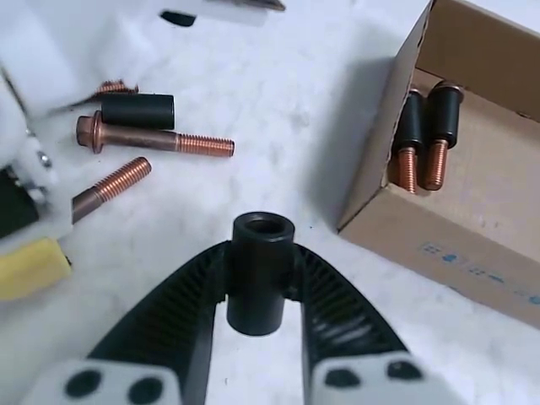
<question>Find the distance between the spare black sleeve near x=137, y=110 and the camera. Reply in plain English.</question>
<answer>Depth: 184 millimeters.</answer>
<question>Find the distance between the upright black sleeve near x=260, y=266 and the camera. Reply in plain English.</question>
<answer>Depth: 118 millimeters.</answer>
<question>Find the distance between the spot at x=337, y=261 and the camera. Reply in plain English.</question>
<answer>Depth: 185 millimeters.</answer>
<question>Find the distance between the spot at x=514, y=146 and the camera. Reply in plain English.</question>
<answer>Depth: 248 millimeters.</answer>
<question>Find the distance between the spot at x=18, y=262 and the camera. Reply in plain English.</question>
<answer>Depth: 118 millimeters.</answer>
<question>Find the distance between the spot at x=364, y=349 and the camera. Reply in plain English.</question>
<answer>Depth: 84 millimeters.</answer>
